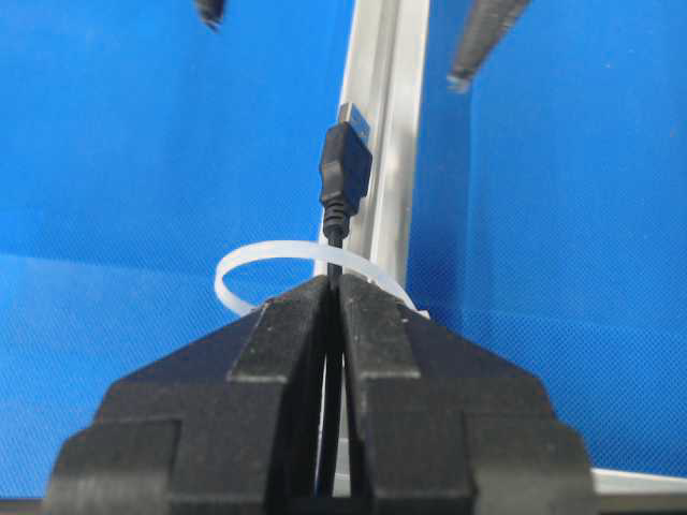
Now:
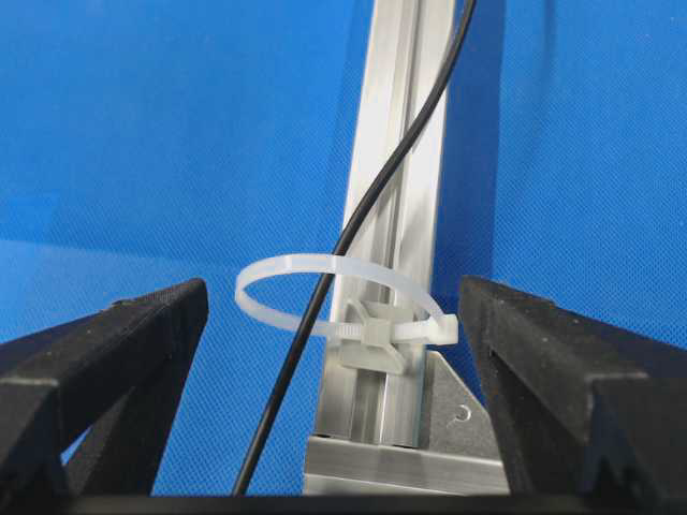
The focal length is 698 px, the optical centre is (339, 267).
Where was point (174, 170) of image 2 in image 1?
[158, 185]
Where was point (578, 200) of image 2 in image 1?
[545, 213]
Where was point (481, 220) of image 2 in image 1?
[454, 232]
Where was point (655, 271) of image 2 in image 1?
[620, 280]
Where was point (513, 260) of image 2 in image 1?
[485, 269]
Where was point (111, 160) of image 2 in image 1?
[96, 176]
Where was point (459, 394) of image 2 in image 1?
hidden
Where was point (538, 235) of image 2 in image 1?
[508, 246]
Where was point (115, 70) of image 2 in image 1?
[102, 92]
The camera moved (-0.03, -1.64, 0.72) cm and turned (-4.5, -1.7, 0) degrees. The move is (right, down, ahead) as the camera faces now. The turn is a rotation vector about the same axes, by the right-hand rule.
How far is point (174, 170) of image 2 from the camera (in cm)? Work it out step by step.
Match in image 1: (158, 185)
Lens distortion: small
Corrected for the turn = (158, 185) rotated by (4.5, 1.7, 0) degrees = (178, 130)
Disparity in y = 130 − 170 = -40 px
Pixels from centre = 130 − 267 = -137 px
Depth = (focal length × move down − pixels from centre × move ahead) / disparity = (698 × (-1.64) − (-137) × 0.72) / (-40) = (-1144.72 − (-98.64)) / (-40) = -1046.08 / (-40) = 26.2 cm
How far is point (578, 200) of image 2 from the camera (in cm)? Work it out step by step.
Match in image 1: (545, 213)
Lens distortion: small
Corrected for the turn = (545, 213) rotated by (4.5, 1.7, 0) degrees = (570, 157)
Disparity in y = 157 − 200 = -43 px
Pixels from centre = 157 − 267 = -110 px
Depth = (focal length × move down − pixels from centre × move ahead) / disparity = (698 × (-1.64) − (-110) × 0.72) / (-43) = (-1144.72 − (-79.2)) / (-43) = -1065.52 / (-43) = 24.8 cm
